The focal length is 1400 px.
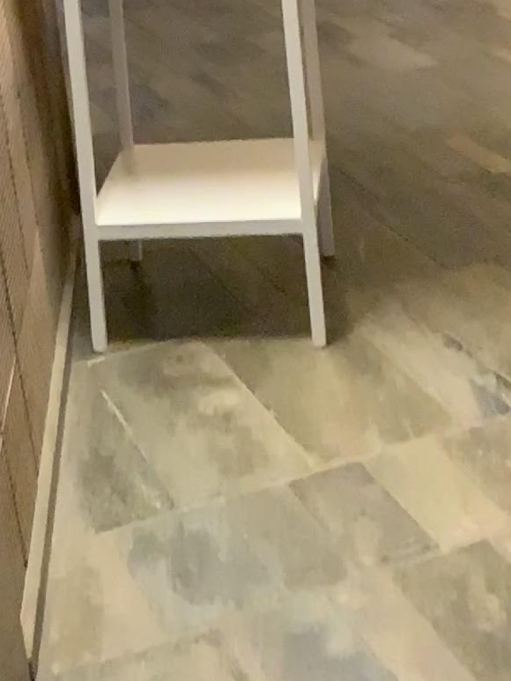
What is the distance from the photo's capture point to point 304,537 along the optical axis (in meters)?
2.28

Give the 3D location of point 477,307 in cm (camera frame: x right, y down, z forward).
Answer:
(47, -7, 297)

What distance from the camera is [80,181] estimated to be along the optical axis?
2772 mm

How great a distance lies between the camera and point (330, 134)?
3944 mm

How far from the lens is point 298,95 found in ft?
9.67

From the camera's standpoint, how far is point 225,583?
2189 mm

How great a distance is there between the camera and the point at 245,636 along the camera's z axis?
81.6 inches

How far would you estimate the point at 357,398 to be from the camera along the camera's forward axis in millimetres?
2655

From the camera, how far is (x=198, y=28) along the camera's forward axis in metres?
4.82

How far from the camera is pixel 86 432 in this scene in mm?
2631
